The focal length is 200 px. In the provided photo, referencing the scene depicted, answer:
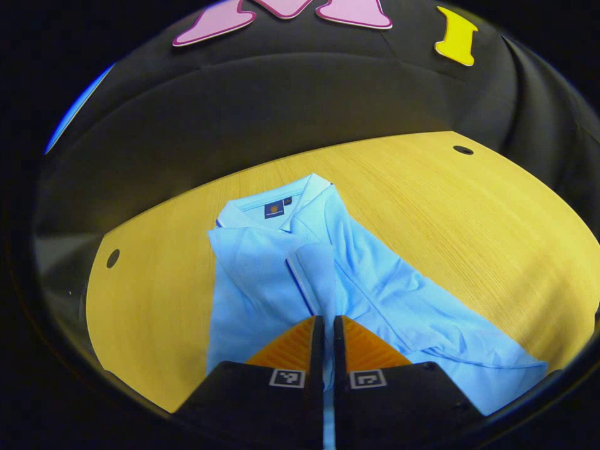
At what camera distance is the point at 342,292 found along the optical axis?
16.4 cm

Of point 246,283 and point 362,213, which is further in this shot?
point 362,213

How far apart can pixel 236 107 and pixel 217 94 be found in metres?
0.048

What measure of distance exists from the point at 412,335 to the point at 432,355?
0.093ft

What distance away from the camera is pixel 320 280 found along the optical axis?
170 millimetres

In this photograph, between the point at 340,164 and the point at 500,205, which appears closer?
the point at 500,205

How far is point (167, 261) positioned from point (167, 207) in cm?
18.3

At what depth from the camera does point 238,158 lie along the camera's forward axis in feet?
1.228

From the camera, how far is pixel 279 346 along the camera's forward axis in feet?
0.312

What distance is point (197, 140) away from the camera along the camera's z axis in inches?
12.14

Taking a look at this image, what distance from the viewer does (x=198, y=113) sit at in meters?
0.263

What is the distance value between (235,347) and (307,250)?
0.127 meters

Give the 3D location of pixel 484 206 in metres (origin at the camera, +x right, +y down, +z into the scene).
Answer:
(0.273, -0.035, 0.203)

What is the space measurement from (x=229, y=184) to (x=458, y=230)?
1.306 feet

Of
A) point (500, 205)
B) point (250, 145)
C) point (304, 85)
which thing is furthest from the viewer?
point (250, 145)

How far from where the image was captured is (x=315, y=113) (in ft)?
1.081

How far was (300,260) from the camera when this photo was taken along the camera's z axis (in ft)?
0.622

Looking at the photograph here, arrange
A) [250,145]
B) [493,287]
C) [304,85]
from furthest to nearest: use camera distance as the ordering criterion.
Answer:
1. [250,145]
2. [304,85]
3. [493,287]

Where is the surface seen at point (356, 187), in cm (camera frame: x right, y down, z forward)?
(8.4, -6.4, 28.8)

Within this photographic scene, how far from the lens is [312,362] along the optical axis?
0.251 feet

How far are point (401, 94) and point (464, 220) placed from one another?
0.340 m

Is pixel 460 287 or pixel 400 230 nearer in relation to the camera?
pixel 460 287

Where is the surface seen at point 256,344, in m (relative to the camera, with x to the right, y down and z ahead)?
(-0.041, 0.112, 0.138)
